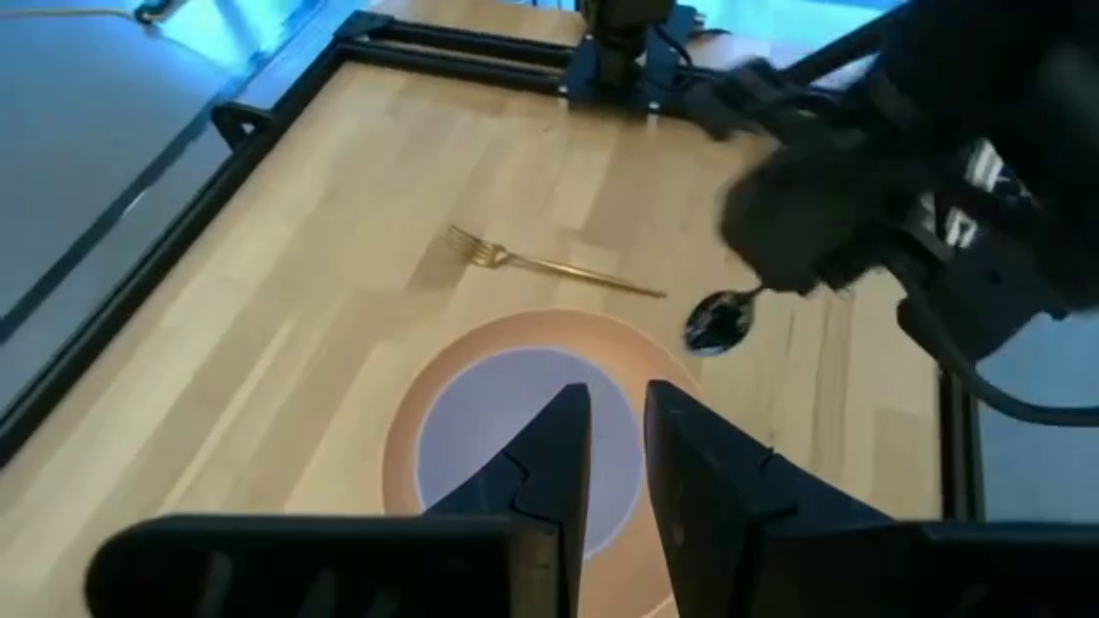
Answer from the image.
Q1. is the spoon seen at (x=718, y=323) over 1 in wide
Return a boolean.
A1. true

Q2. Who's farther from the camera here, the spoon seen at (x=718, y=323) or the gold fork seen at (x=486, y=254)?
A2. gold fork

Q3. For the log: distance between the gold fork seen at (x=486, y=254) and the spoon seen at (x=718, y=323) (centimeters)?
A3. 27.5

